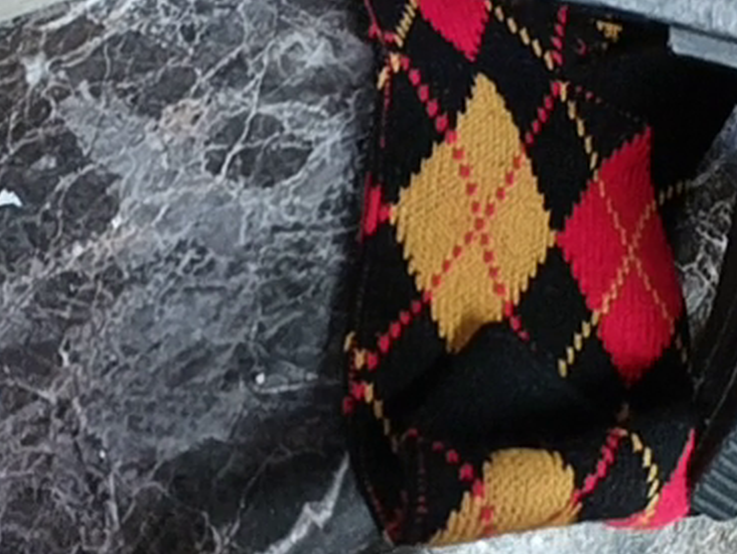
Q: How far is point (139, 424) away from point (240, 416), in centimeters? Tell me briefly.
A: Roughly 1.8 cm in a straight line.
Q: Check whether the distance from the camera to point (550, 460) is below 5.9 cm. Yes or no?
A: No.
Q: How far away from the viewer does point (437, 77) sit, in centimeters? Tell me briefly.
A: Depth: 13.1 cm.
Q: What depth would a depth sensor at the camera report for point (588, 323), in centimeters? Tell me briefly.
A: 13.7 cm or so.
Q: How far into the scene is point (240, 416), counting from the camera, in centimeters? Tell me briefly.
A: It's roughly 12.1 cm from the lens.
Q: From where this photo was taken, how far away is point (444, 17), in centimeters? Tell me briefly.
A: About 13.5 cm.
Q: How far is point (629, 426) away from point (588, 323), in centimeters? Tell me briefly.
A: Looks like 2.3 cm.
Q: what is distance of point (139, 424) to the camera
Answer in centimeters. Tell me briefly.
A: Maybe 11.6 cm.
